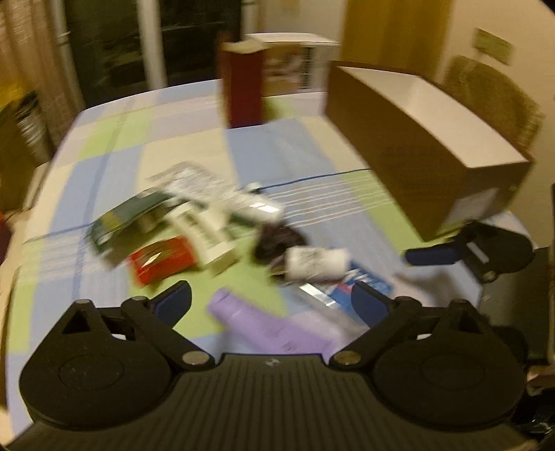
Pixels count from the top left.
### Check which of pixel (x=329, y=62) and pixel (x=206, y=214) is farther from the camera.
pixel (x=329, y=62)

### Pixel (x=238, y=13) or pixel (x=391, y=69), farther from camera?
pixel (x=238, y=13)

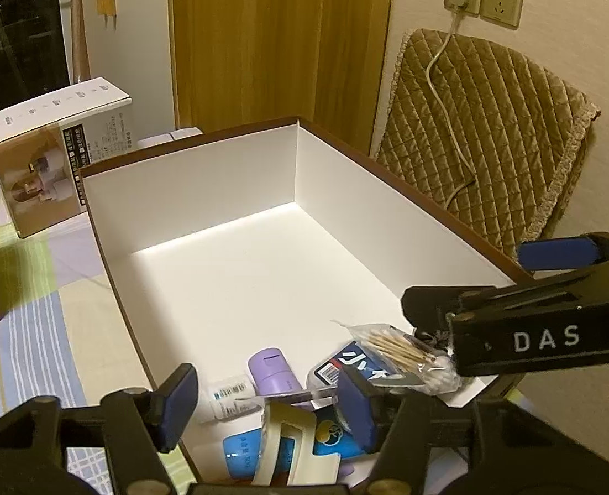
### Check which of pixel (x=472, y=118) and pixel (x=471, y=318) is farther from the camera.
pixel (x=472, y=118)

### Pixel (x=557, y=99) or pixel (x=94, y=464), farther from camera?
pixel (x=557, y=99)

